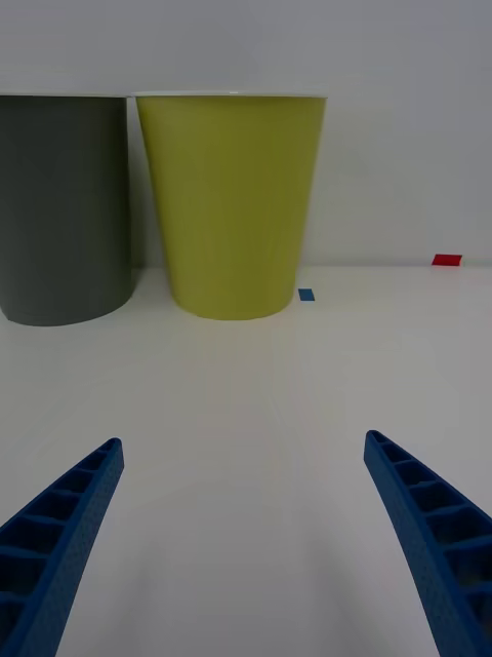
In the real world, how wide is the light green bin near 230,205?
about 16.6cm
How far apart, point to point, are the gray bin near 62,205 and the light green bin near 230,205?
about 16.2cm
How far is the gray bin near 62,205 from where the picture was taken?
about 38.5cm
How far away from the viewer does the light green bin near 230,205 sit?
about 39.1cm
